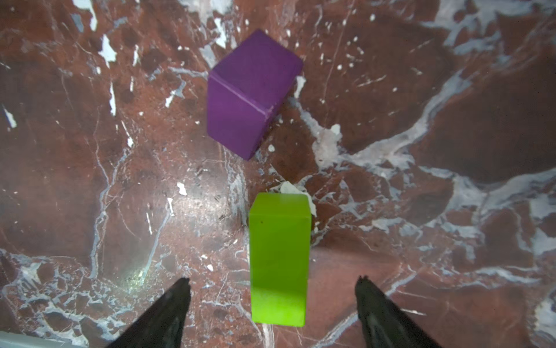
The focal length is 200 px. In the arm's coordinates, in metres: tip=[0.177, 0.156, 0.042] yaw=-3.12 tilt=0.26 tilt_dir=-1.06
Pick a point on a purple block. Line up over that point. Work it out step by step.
Purple block: at (252, 90)
Going straight down, the gripper lands at: (269, 279)
Offset right in the picture ~ -0.007 m
Offset up in the picture ~ 0.084 m
Picture right, in the arm's axes = (cos(yaw), sin(yaw)) = (cos(-3.12), sin(-3.12)) = (-1.000, -0.022)
Picture up, in the arm's axes = (-sin(yaw), cos(yaw)) = (0.022, -1.000)
Move = offset right * picture right + offset up * picture up = -0.007 * (-1.000, -0.022) + 0.084 * (0.022, -1.000) = (0.009, -0.084) m
New position = tip + move = (0.177, 0.156) + (0.009, -0.084) = (0.186, 0.072) m
Length of the move = sqrt(0.009**2 + (-0.084)**2) = 0.084 m
Lined up to begin with (within 0.02 m)? 0.084 >= 0.02, so no
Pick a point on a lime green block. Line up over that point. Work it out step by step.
Lime green block: at (278, 259)
Going straight down, the gripper lands at: (269, 279)
Offset right in the picture ~ 0.004 m
Offset up in the picture ~ 0.011 m
Picture right, in the arm's axes = (cos(yaw), sin(yaw)) = (cos(-3.12), sin(-3.12)) = (-1.000, -0.022)
Picture up, in the arm's axes = (-sin(yaw), cos(yaw)) = (0.022, -1.000)
Move = offset right * picture right + offset up * picture up = 0.004 * (-1.000, -0.022) + 0.011 * (0.022, -1.000) = (-0.004, -0.011) m
New position = tip + move = (0.177, 0.156) + (-0.004, -0.011) = (0.173, 0.145) m
Length of the move = sqrt((-0.004)**2 + (-0.011)**2) = 0.012 m
Lined up to begin with (within 0.02 m)? 0.012 < 0.02, so yes
